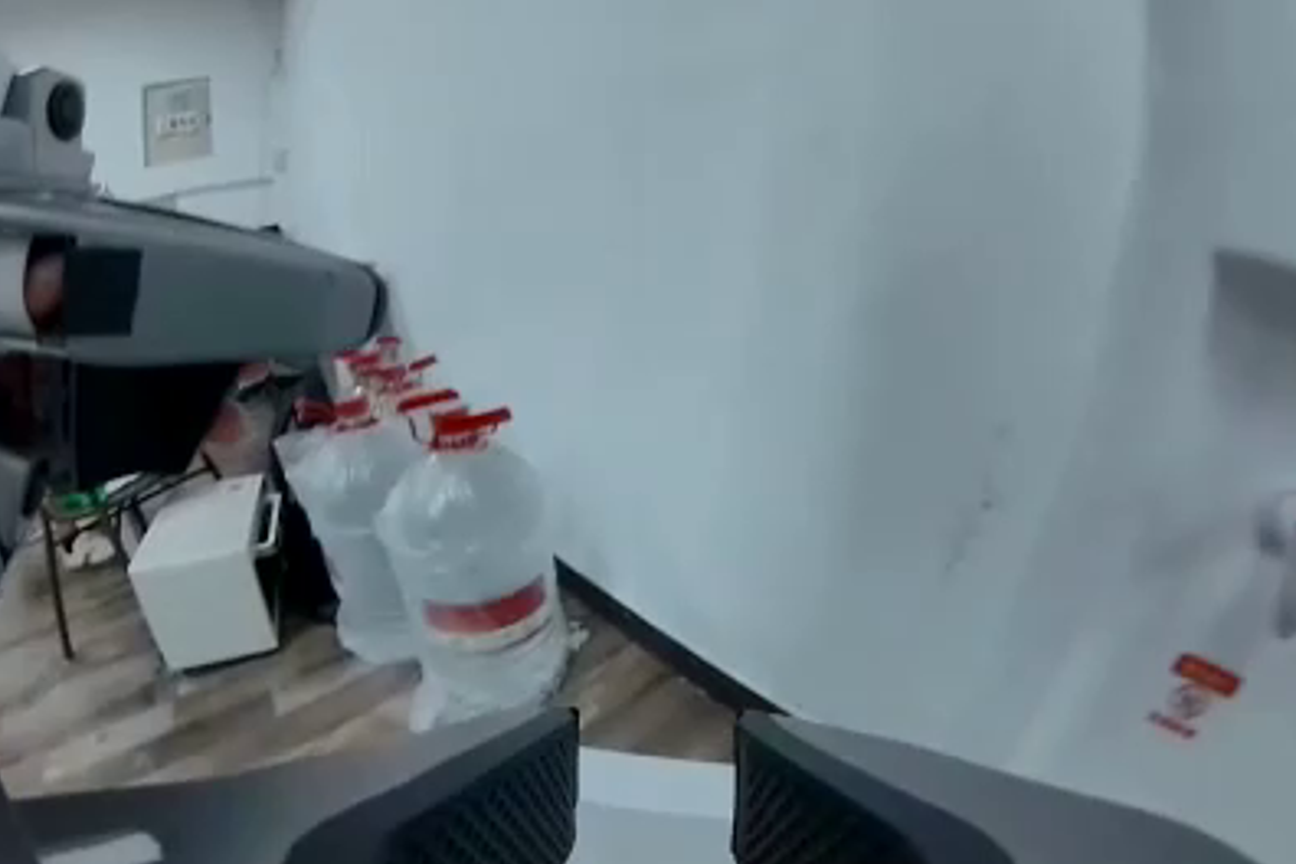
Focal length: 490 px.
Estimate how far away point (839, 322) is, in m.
0.48
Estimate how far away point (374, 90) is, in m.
1.13
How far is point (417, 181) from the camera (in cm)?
107.4
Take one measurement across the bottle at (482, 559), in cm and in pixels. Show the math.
Actual span ≈ 23.0 cm
Endpoints: (397, 577), (547, 546)
Apparent span = √((547 - 397)² + (577 - 546)²) = 153 px
